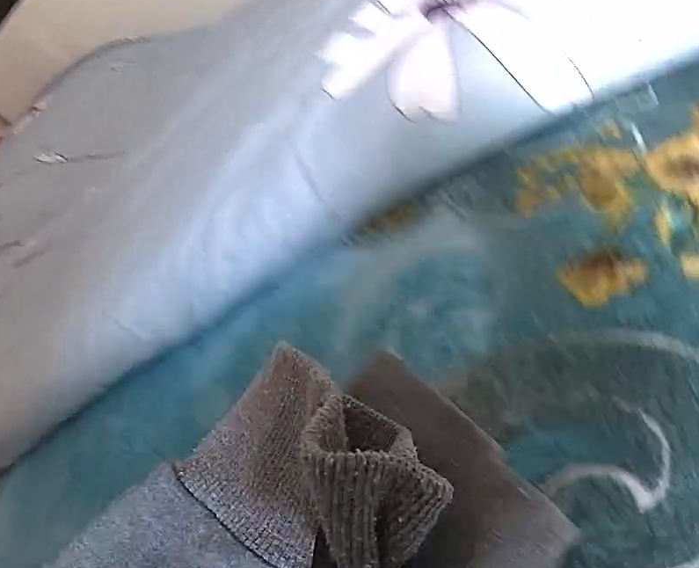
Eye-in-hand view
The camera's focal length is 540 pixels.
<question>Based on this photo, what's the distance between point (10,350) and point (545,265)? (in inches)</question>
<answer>About 20.0 in.</answer>
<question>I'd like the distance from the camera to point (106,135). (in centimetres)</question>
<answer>About 89.6 cm.</answer>
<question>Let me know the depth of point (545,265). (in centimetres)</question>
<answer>About 20.5 cm.</answer>
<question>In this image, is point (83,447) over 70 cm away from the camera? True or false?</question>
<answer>False.</answer>
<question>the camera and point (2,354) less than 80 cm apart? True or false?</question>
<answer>True.</answer>
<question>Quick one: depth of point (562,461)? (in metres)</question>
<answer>About 0.150 m.</answer>
